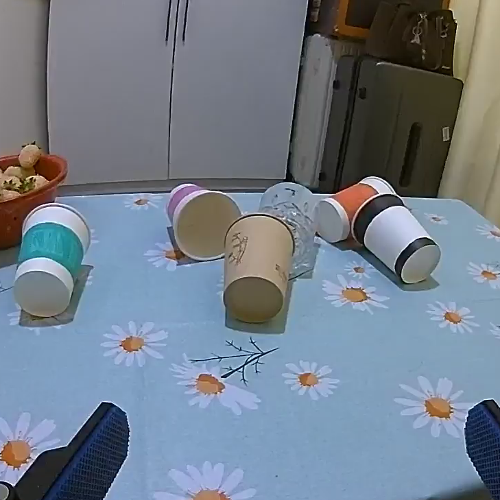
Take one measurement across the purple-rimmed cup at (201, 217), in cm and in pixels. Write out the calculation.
True size: about 7.4 cm
Edges: (188, 257), (210, 190)
Size in pixels = sqrt((210 - 188)^2 + (257 - 190)^2) = 71 px
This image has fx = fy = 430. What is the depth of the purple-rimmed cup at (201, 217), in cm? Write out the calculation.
Distance = focal length * true size / size in pixels = 430 * 7.4 / 71 = 44.8 cm
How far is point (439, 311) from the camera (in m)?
0.422
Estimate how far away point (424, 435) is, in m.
0.284
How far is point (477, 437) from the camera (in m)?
0.105
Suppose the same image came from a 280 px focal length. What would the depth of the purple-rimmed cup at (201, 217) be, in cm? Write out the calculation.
Distance = focal length * true size / size in pixels = 280 * 7.4 / 71 = 29.2 cm
